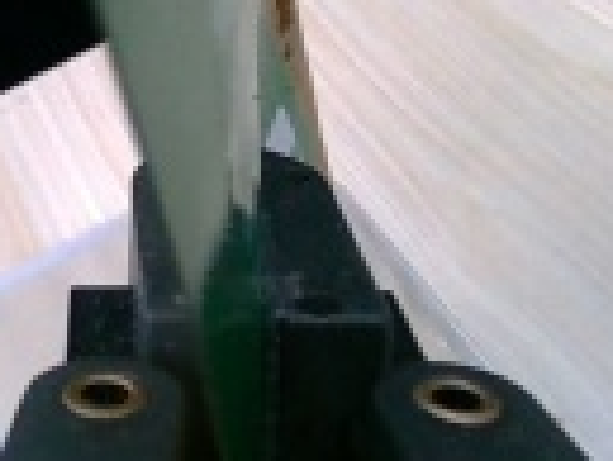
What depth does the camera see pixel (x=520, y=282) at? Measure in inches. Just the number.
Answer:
12.8
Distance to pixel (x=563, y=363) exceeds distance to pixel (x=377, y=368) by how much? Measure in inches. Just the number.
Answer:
8.9
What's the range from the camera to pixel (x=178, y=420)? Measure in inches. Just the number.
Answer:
2.8
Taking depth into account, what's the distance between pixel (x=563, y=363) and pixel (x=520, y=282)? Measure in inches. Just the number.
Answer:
1.1
